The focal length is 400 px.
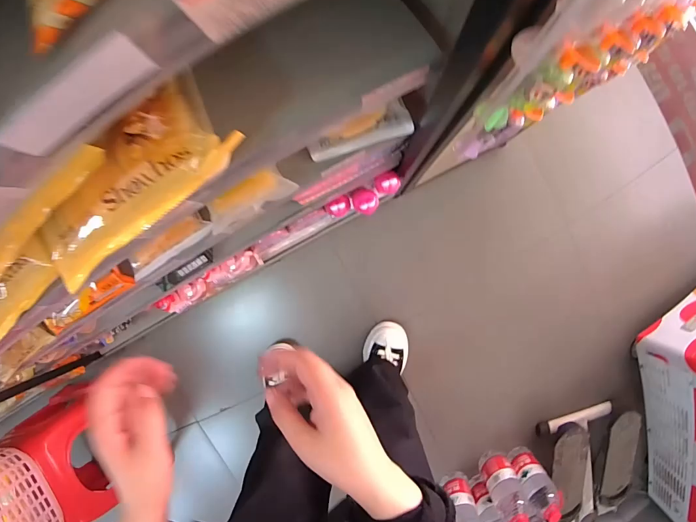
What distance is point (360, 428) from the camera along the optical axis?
0.274 metres

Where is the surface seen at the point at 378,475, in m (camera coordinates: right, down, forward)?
(0.027, 0.152, 0.259)

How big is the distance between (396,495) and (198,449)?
1.106m

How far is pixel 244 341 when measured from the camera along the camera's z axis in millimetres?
1195

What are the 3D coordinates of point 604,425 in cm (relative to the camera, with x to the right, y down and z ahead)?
(86.6, 50.3, 103.5)

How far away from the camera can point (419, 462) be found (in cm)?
61.2

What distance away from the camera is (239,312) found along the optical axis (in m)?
1.222

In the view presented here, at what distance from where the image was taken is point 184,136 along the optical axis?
22.8 centimetres

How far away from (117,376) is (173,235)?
0.229 meters

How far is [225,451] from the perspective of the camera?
1.129m

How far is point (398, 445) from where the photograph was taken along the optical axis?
615 millimetres

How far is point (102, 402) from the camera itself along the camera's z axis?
0.753ft

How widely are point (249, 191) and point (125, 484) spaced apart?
0.316m

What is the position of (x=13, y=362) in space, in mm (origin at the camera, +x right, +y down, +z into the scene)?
(-496, 147, 434)

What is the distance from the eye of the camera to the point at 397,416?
2.225 feet
